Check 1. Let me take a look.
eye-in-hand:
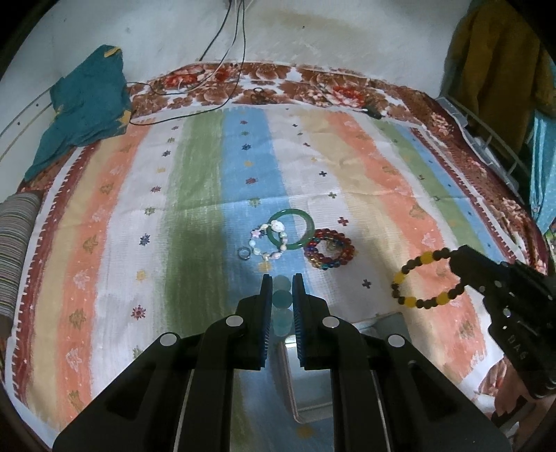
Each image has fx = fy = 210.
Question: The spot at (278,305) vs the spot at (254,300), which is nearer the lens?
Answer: spot at (254,300)

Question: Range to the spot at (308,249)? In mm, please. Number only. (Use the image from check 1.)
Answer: 320

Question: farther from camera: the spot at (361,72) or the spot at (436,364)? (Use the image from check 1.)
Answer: spot at (361,72)

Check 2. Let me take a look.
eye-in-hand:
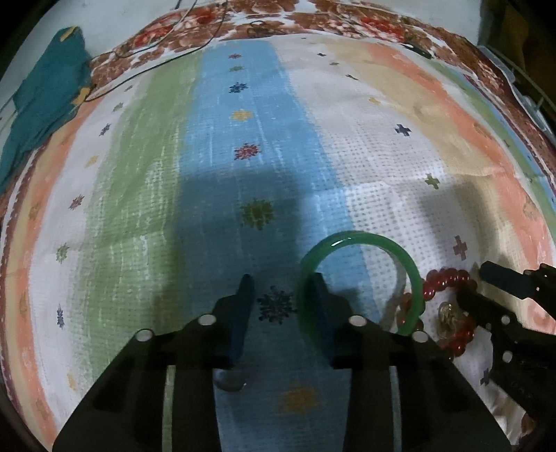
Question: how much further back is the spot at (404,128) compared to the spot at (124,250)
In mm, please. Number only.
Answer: 43

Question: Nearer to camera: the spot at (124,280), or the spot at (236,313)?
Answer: spot at (236,313)

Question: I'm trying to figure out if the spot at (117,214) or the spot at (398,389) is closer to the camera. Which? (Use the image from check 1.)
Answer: spot at (398,389)

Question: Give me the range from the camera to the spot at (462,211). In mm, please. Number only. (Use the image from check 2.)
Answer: 128

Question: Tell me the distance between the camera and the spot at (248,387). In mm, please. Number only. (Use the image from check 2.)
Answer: 92

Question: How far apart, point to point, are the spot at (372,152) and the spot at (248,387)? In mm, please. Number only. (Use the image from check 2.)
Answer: 183

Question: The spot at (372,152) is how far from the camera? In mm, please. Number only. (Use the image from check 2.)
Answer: 152

